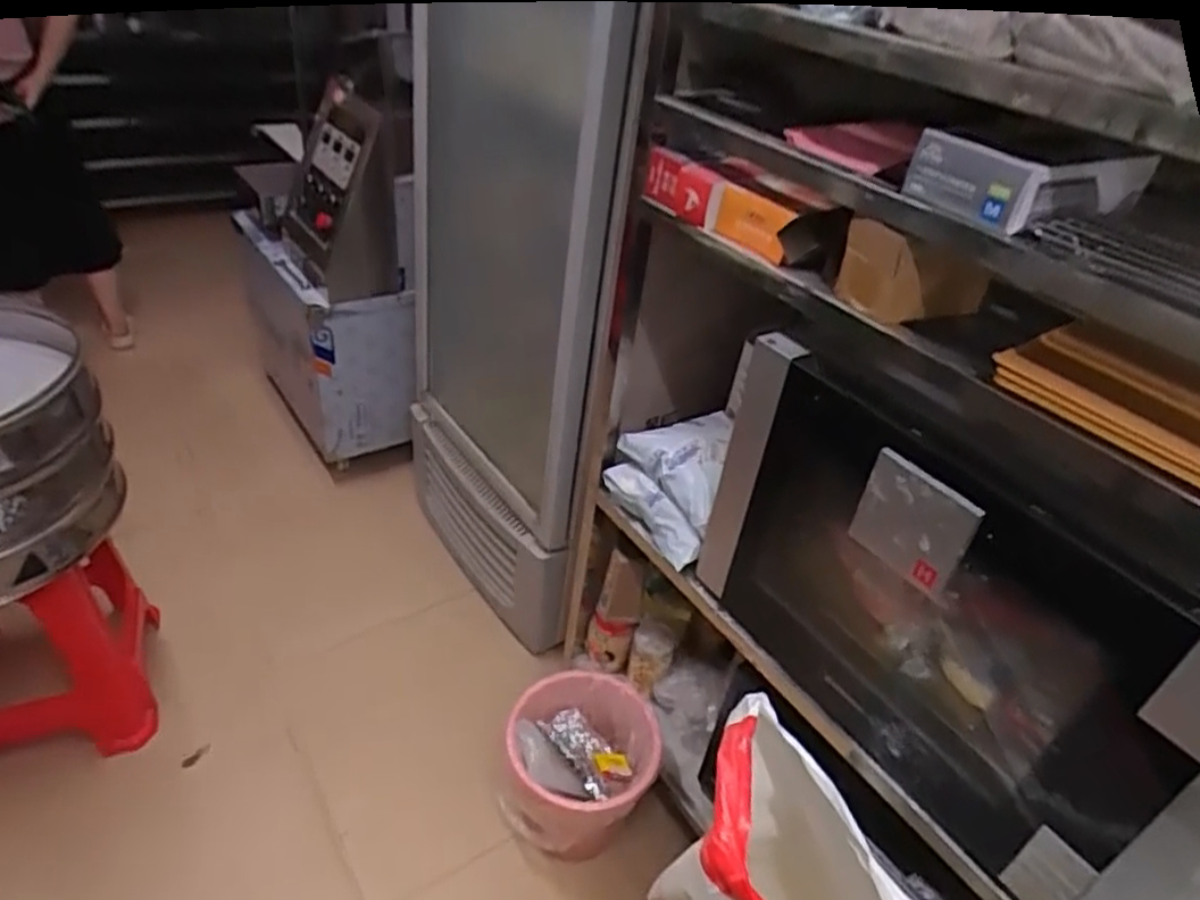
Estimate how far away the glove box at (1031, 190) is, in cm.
76.2
